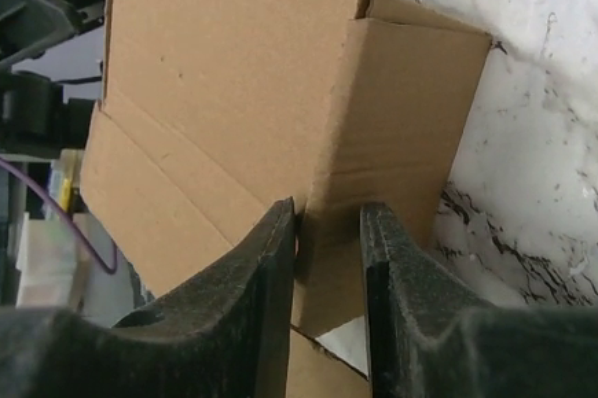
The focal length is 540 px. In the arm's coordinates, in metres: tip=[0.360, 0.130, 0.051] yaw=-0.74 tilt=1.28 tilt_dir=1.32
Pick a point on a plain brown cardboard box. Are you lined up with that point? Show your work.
Plain brown cardboard box: at (266, 80)
Going straight down, the gripper lands at: (426, 209)
Gap right in the image ≈ -0.012 m
Gap up in the image ≈ 0.037 m
Image right, in the arm's axes = (cos(yaw), sin(yaw)) = (cos(-0.74), sin(-0.74)) = (0.738, -0.674)
Image up, in the arm's axes = (-sin(yaw), cos(yaw)) = (0.674, 0.738)
Move = gap right * image right + gap up * image up = -0.012 * (0.738, -0.674) + 0.037 * (0.674, 0.738) = (0.016, 0.035) m
Goal = tip + move = (0.360, 0.130) + (0.016, 0.035) = (0.376, 0.165) m
Distance to move = sqrt(0.016^2 + 0.035^2) = 0.038 m
Lined up (within 0.02 m)? 0.038 >= 0.02, so no
